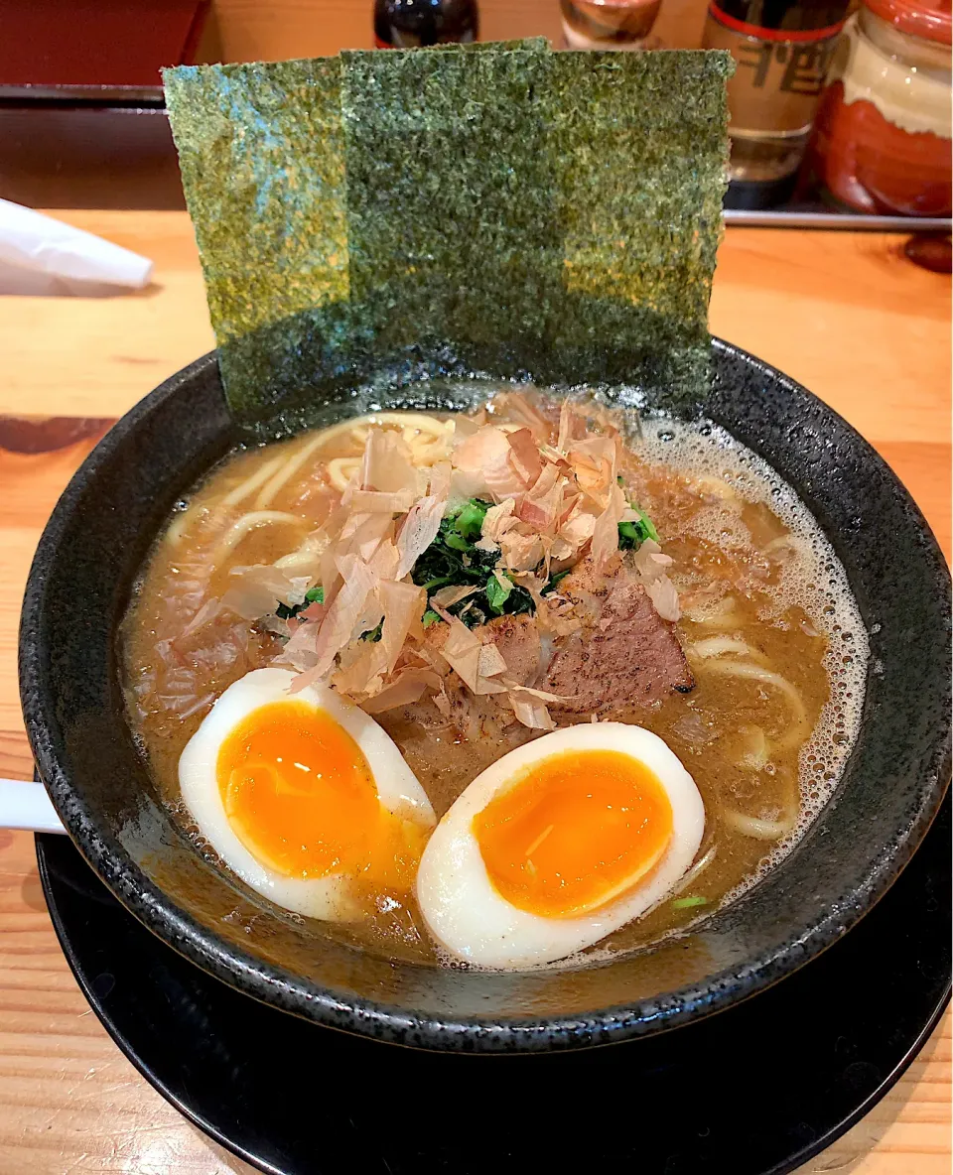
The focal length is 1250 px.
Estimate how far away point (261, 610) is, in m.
0.26
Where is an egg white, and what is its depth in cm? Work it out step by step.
Pixel: (520, 930)
Edges: (429, 930), (685, 772)
Span in the image = sqrt((685 - 429)**2 + (930 - 772)**2) = 301 px
Real span ~ 5.3 cm
Depth = focal length * real span / span in the image = 1250 * 5.3 / 301 = 22.0 cm
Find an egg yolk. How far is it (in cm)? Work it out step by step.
Pixel: (313, 800)
Edges: (232, 729), (409, 887)
Span in the image = sqrt((409 - 232)**2 + (887 - 729)**2) = 237 px
Real span ~ 4.3 cm
Depth = focal length * real span / span in the image = 1250 * 4.3 / 237 = 22.7 cm
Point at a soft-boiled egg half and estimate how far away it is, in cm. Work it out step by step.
Pixel: (558, 845)
Edges: (429, 927), (683, 767)
Span in the image = sqrt((683 - 429)**2 + (927 - 767)**2) = 300 px
Real span ~ 5.4 cm
Depth = focal length * real span / span in the image = 1250 * 5.4 / 300 = 22.5 cm
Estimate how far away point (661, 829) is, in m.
0.23
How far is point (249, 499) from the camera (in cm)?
29.2
